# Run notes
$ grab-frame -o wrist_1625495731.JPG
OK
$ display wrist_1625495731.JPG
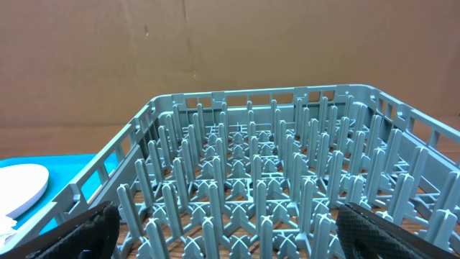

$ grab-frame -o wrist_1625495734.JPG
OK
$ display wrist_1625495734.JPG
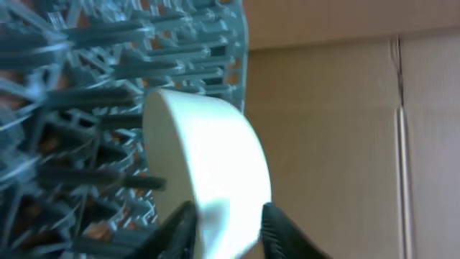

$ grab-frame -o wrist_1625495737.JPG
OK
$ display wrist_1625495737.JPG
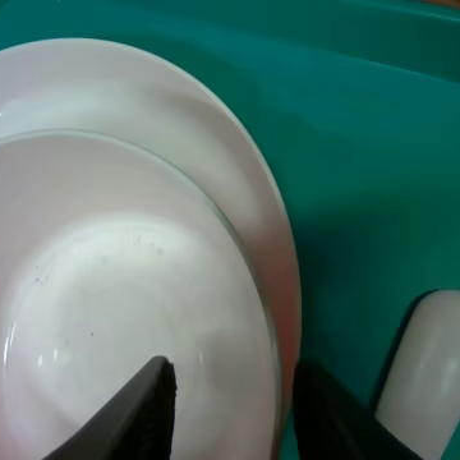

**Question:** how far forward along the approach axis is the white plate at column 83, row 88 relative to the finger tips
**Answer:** Only counting the approach direction, the white plate at column 83, row 88 is forward of the fingertip plane by 9 centimeters.

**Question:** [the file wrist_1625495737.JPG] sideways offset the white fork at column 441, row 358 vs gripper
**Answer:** The off-center distance of the white fork at column 441, row 358 from the gripper centerline is 6 centimeters right.

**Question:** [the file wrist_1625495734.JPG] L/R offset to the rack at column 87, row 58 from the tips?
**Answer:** The TCP must translate sideways to align with the rack at column 87, row 58, by 12 centimeters left.

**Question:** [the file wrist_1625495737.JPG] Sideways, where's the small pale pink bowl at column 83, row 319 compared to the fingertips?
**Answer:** Taken left-right from the claw, the small pale pink bowl at column 83, row 319 is located 5 centimeters left.

